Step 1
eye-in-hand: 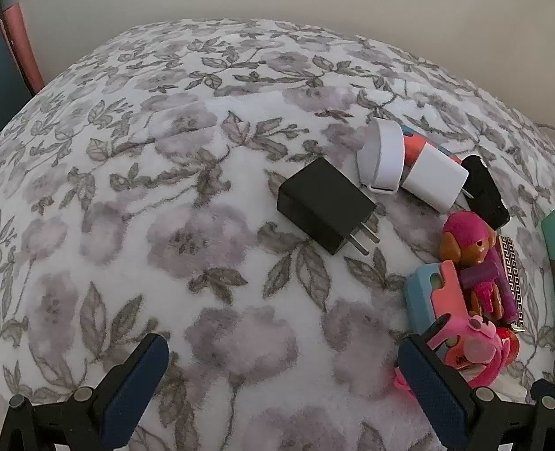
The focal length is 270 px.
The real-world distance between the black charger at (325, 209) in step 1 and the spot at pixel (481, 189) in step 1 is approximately 15.4 centimeters.
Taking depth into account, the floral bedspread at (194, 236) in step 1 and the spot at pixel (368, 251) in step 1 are 11.5 centimeters apart.
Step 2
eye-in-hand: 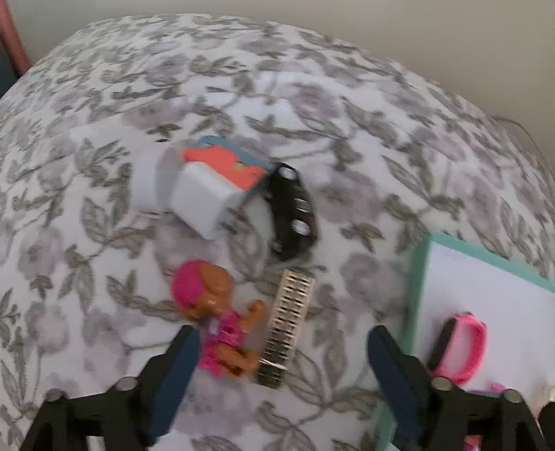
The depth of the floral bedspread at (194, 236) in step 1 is 18.0 centimeters.
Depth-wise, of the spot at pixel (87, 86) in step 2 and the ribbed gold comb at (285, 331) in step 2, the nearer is the ribbed gold comb at (285, 331) in step 2.
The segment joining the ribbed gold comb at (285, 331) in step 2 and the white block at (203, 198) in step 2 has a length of 10.5 centimeters.
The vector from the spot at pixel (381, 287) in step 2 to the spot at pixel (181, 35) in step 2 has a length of 46.7 centimeters.
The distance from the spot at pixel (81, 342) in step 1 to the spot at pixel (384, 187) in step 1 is 24.5 centimeters.
